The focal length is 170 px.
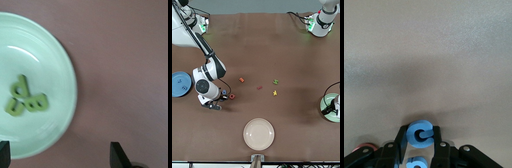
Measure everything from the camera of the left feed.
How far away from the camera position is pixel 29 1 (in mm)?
226

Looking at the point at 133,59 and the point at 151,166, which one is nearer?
the point at 133,59

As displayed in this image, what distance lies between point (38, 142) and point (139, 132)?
0.151 metres

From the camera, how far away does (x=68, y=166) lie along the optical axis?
0.265 meters

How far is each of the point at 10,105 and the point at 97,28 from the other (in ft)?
0.544

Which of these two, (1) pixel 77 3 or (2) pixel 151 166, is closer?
(1) pixel 77 3

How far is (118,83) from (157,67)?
5.7 cm

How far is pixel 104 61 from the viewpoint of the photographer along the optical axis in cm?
24.2

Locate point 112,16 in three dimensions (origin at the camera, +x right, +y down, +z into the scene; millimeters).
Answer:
(38, -91, 233)

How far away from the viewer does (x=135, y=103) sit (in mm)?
253

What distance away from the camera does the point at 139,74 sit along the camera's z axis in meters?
0.246

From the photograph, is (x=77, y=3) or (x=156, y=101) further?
(x=156, y=101)

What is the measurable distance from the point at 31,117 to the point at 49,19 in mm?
143

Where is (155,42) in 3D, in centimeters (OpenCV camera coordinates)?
(9.6, -5.7, 24.0)

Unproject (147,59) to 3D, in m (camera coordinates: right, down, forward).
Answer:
(0.087, -0.033, 0.243)

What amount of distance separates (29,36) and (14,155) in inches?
6.68

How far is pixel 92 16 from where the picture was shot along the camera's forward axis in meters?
0.232

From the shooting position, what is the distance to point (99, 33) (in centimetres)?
23.6

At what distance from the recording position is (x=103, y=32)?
0.774ft

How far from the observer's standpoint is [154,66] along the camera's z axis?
0.804 ft
